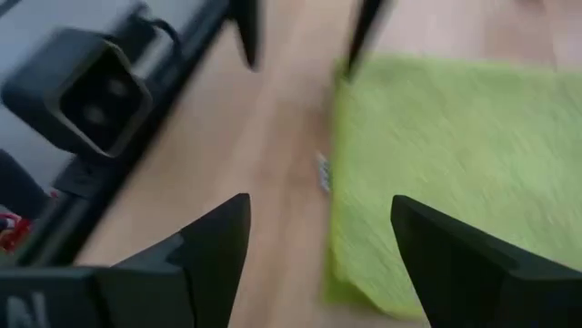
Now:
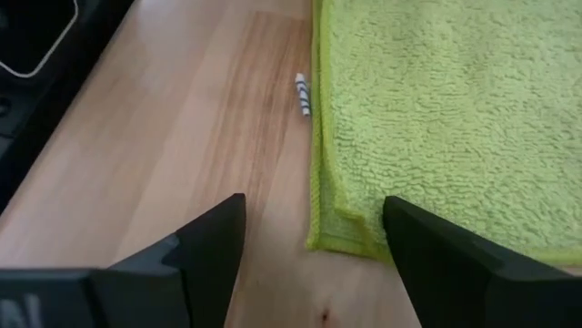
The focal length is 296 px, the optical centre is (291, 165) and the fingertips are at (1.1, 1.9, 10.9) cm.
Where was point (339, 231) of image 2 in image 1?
[347, 282]
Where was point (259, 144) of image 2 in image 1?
[284, 213]
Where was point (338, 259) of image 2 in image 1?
[346, 305]
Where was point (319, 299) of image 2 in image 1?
out of view
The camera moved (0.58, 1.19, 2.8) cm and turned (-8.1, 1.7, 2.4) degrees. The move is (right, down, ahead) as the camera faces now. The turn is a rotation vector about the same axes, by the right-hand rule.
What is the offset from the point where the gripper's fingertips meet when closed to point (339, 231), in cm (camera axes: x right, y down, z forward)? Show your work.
Match in image 1: (347, 282)
Lens distortion: small, but the parallax is too slight for a reliable depth
Depth ≈ 11.2 cm
Right of the camera = (x - centre x) × depth / focal length = (339 - 291) × 11.2 / 296 = 1.8 cm
Down from the camera = (y - centre y) × depth / focal length = (231 - 165) × 11.2 / 296 = 2.5 cm
From the fingertips = (right, down, depth) - fingertips = (1.8, 2.5, 11.2) - (1.1, 1.9, 10.9) = (0.7, 0.6, 0.3) cm
Is that point where the fingertips would close? yes
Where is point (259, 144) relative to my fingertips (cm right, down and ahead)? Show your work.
Match in image 1: (284, 213)
Lens distortion: small
Without the rotation = (284, 213) rotated by (8.1, -1.7, -2.4) degrees = (276, 171)
Disparity in y = 171 - 144 = 27 px
Pixels from centre = 171 - 165 = 6 px
Depth = (focal length × move down - pixels from centre × move ahead) / disparity = (296 × 1.19 - 6 × 2.8) / 27 = (352.24 - 16.8) / 27 = 335.44 / 27 = 12.4 cm
Right of the camera = (x - centre x) × depth / focal length = (259 - 291) × 12.4 / 296 = -1.3 cm
Down from the camera = (y - centre y) × depth / focal length = (144 - 165) × 12.4 / 296 = -0.9 cm
From the fingertips = (right, down, depth) - fingertips = (-1.3, -0.9, 12.4) - (1.1, 1.9, 10.9) = (-2.4, -2.8, 1.5) cm
Is that point where the fingertips would close? no
